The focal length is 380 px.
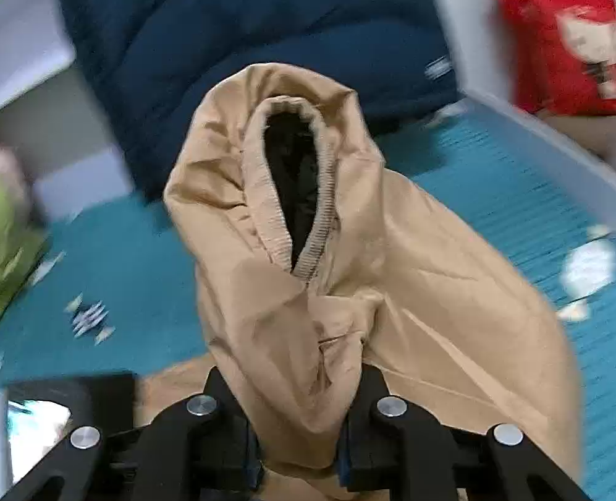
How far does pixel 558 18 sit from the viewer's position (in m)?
0.63

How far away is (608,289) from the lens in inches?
13.45

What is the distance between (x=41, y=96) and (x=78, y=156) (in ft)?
0.64

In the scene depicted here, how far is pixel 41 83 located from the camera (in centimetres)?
70.8

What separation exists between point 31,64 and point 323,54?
2.433 ft

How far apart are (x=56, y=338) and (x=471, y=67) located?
1.12 metres

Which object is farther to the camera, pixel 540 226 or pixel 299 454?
pixel 540 226

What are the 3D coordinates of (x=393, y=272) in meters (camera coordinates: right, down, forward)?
(0.030, 0.008, 0.132)

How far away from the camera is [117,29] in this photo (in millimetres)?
404

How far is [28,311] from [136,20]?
1.945 ft

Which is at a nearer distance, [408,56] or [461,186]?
[408,56]

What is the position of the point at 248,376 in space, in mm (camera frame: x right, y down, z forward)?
(-13, 29, 83)

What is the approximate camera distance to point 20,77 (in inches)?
26.56

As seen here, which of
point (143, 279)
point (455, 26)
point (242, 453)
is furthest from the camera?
point (455, 26)

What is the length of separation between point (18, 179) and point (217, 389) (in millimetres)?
978

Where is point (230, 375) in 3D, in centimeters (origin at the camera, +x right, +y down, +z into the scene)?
(-1.8, 3.0, 8.7)

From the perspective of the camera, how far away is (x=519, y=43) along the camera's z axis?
768 millimetres

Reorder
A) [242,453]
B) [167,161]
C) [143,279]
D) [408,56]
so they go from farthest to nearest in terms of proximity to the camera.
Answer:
[143,279] > [167,161] > [408,56] > [242,453]

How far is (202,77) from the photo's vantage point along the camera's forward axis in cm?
49.8

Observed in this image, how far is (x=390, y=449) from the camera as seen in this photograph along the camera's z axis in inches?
2.79

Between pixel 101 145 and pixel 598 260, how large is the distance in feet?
3.40

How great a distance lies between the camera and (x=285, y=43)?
0.48 metres

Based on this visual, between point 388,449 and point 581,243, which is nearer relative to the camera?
point 388,449
